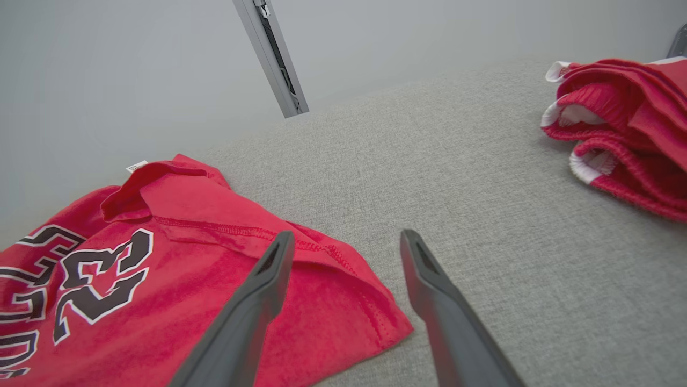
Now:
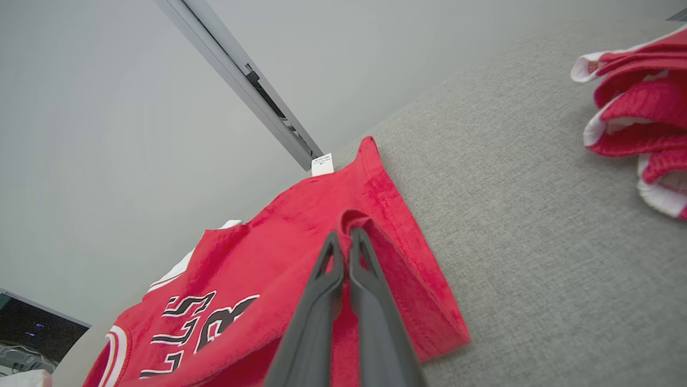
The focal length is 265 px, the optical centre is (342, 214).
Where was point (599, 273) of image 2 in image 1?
[527, 210]
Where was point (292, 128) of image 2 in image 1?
[287, 78]
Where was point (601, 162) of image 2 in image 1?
[549, 145]
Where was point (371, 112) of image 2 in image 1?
[366, 88]
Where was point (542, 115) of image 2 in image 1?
[515, 108]
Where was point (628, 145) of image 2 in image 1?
[570, 132]
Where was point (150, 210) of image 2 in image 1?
[111, 117]
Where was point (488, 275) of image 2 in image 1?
[445, 201]
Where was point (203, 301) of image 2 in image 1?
hidden
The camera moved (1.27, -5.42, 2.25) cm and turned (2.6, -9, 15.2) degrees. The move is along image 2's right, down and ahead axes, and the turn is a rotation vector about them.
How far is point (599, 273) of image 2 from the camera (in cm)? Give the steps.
In image 1: (527, 210)
Lens distortion: too large to triangulate
Estimated depth ≈ 11.4 cm
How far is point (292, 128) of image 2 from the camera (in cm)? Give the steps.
In image 1: (287, 78)
Lens distortion: small
Corrected for the turn = (287, 78) rotated by (-2.6, 9, -15.2) degrees = (299, 109)
Shift in y = 109 − 128 = -19 px
Pixels from centre = 109 − 214 = -105 px
Depth = (focal length × move down − pixels from centre × move ahead) / shift = (265 × (-5.42) − (-105) × 2.25) / (-19) = (-1436.3 − (-236.25)) / (-19) = -1200.05 / (-19) = 63.2 cm
